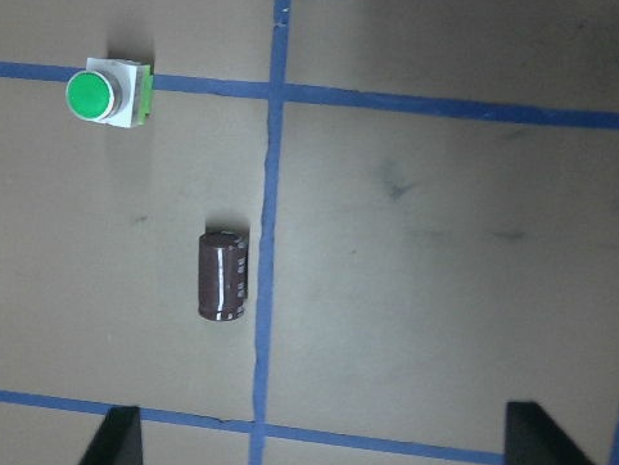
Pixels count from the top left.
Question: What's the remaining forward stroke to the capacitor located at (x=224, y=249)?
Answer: Around 208 millimetres.

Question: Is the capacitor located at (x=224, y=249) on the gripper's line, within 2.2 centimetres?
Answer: No.

